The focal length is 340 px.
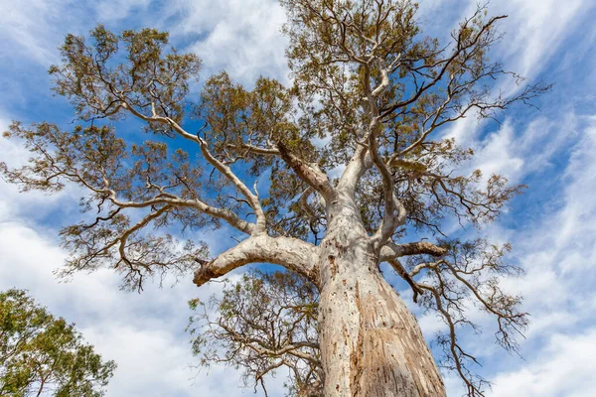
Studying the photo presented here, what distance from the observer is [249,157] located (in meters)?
7.21

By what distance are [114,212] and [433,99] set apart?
21.5 feet

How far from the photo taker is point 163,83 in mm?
6902

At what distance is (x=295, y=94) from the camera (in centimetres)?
718

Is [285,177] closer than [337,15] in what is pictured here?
No

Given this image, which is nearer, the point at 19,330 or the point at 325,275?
the point at 325,275

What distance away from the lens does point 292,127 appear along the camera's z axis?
271 inches

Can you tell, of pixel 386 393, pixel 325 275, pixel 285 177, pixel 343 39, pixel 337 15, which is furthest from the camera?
pixel 285 177

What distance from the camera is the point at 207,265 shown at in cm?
445

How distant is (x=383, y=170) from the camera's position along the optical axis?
142 inches

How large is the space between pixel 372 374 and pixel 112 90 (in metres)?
6.53

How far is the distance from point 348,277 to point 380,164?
1210 mm

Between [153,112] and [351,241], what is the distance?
4.70 m

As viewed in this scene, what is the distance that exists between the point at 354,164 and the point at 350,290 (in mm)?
2898

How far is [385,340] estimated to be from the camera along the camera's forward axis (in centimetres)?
247

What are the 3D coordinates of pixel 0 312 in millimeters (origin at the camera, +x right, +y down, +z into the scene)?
(-6864, 2624, 7852)

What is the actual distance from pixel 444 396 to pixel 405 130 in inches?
225

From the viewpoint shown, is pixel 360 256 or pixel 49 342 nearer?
pixel 360 256

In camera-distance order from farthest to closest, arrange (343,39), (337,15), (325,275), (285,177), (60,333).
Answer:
(60,333), (285,177), (337,15), (343,39), (325,275)

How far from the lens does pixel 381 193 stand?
7.65 metres

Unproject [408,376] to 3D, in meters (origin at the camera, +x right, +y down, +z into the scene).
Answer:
(0.71, 1.14, 2.17)

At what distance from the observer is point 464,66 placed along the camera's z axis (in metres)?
6.04

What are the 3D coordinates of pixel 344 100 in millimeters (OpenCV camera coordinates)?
(962, -2039, 7090)
